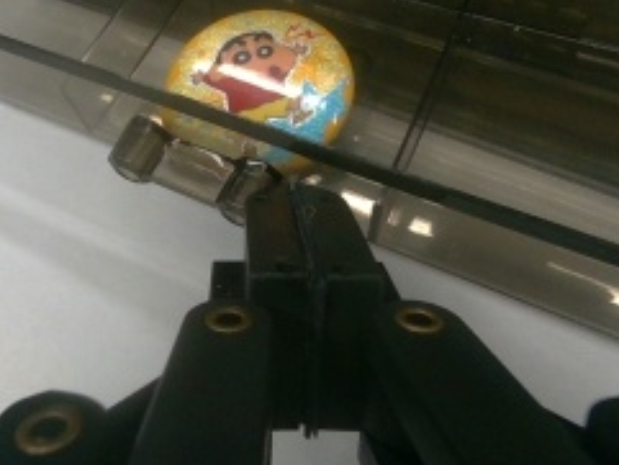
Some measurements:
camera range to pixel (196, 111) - 9 cm
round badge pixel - (258, 70)
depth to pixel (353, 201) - 10 cm
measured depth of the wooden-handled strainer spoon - no wooden-handled strainer spoon in this image
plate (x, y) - plate not found
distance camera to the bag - not found
